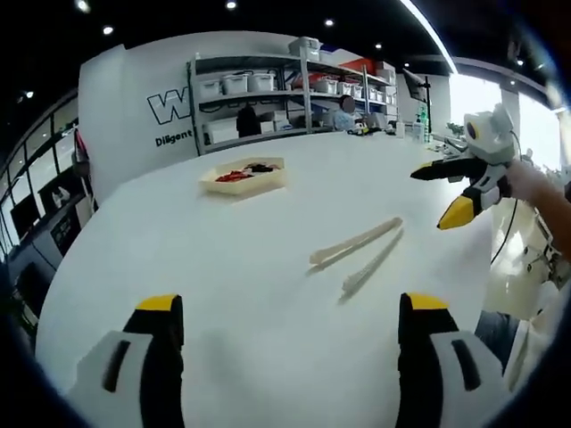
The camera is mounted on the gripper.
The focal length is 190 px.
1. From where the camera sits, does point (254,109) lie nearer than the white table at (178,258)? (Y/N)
N
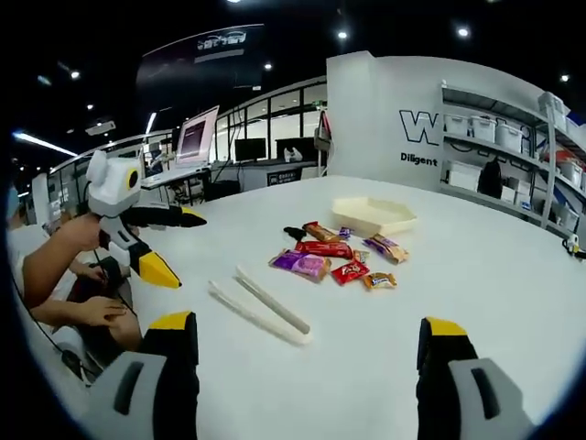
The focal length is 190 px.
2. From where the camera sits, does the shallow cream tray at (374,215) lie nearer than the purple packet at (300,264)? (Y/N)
N
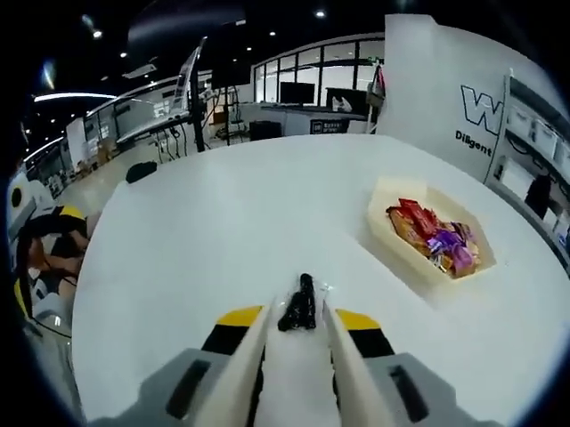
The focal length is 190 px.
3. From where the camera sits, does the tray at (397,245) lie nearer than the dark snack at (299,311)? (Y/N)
N
